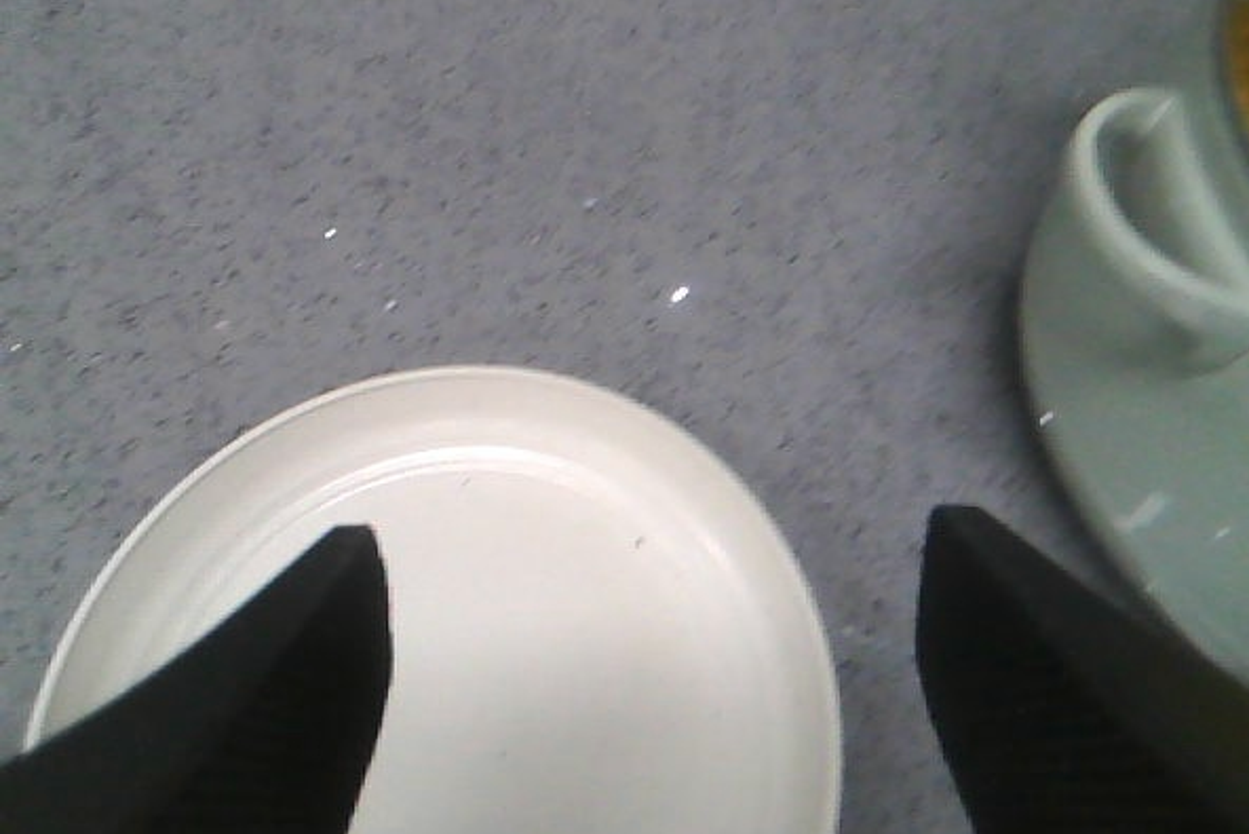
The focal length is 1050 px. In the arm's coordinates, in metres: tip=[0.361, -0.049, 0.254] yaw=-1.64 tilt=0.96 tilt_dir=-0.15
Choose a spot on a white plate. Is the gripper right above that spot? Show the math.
White plate: at (530, 708)
Where the gripper would land: (552, 826)
Gap right in the picture ≈ -0.007 m
Gap up in the picture ≈ 0.029 m
Picture right, in the arm's axes = (cos(yaw), sin(yaw)) = (cos(-1.64), sin(-1.64)) = (-0.069, -0.998)
Picture up, in the arm's axes = (-sin(yaw), cos(yaw)) = (0.998, -0.069)
Move = gap right × picture right + gap up × picture up = -0.007 × (-0.069, -0.998) + 0.029 × (0.998, -0.069) = (0.029, 0.005) m
Target = tip + move = (0.361, -0.049) + (0.029, 0.005) = (0.390, -0.044) m
Distance to move = √(0.029² + 0.005²) = 0.029 m
Lined up (within 0.02 m)? 0.029 ≥ 0.02, so no
